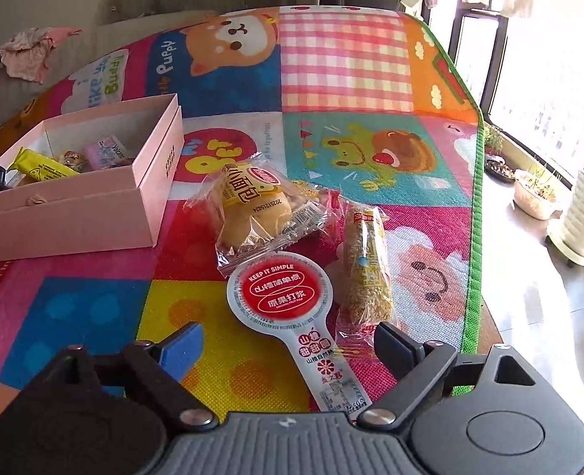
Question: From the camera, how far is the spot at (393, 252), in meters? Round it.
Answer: About 0.23 meters.

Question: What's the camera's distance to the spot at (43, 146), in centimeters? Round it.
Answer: About 29 centimeters.

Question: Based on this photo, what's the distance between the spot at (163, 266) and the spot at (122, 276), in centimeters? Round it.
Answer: About 3 centimeters.

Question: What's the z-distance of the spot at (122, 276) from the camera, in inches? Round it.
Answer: About 8 inches.

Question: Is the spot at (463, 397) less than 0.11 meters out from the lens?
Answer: Yep.

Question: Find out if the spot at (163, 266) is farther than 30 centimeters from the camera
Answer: Nope.

